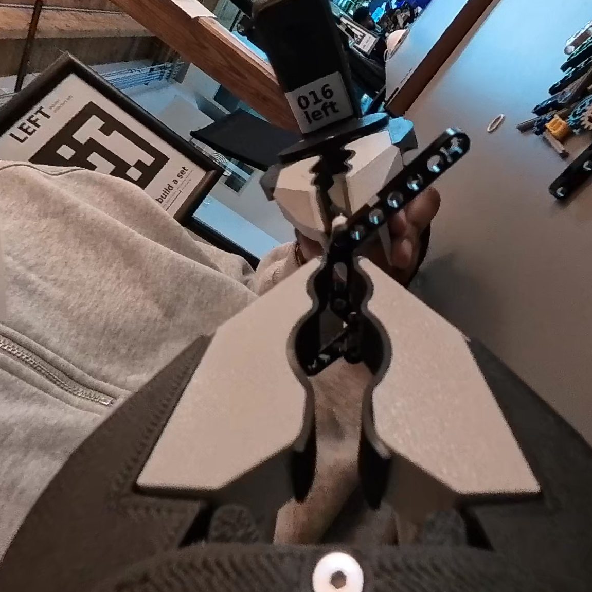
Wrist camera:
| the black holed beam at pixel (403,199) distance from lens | 131 mm |
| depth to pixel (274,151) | 1308 mm |
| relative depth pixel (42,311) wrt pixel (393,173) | 87 mm |
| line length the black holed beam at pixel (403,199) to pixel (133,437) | 101 mm |
